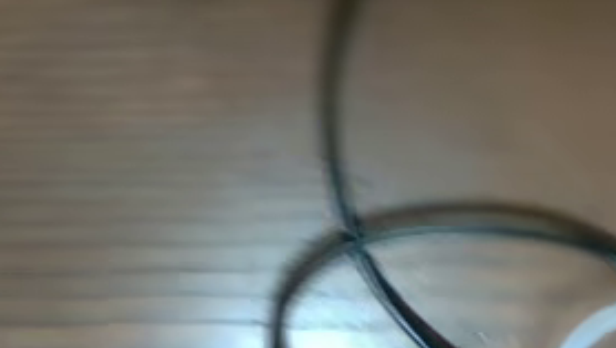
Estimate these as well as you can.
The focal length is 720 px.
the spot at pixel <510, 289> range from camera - 8.7 in
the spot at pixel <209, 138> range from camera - 8.4 in
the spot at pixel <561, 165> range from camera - 8.4 in
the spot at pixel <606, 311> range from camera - 8.7 in
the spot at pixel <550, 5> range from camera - 8.1 in
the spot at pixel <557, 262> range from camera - 8.6 in
